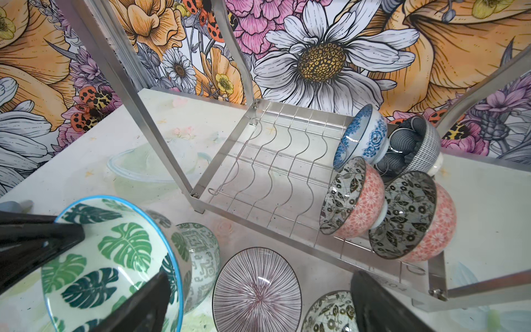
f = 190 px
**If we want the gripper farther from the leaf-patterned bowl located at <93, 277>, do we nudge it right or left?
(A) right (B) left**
A

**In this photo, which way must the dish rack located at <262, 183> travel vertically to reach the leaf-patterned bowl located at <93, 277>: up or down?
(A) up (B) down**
B

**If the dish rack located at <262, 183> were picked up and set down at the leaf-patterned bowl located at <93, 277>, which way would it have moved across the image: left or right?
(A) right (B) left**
B

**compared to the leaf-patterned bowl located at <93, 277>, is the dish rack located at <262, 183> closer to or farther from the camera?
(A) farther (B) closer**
A

